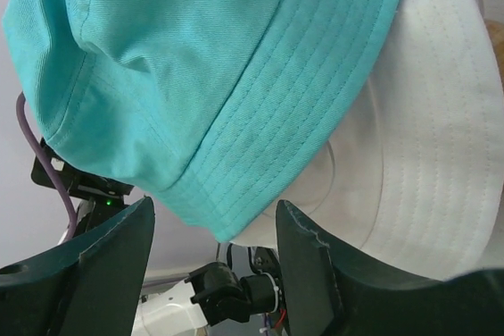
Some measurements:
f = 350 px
| the brim seen at (307,71) side-to-side offset | right by 0.039 metres |
| the white fabric seen at (404,182) sideways correction | right by 0.097 metres |
| the teal hat lateral offset from jaws | left by 0.013 metres |
